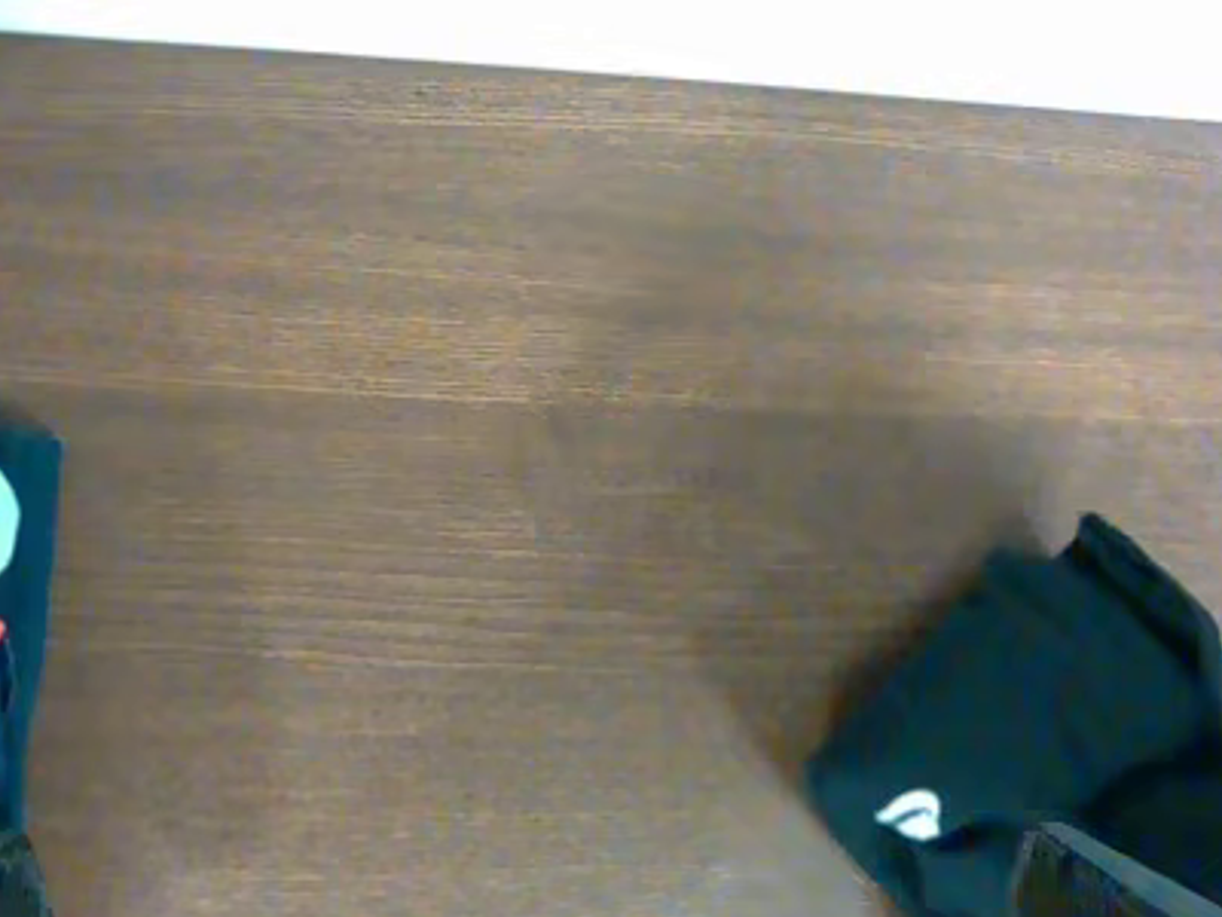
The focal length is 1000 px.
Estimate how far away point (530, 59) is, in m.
0.413
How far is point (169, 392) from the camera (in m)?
0.376
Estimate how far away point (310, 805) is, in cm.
35.4
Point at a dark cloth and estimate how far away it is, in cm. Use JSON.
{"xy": [1061, 695], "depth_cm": 34.1}
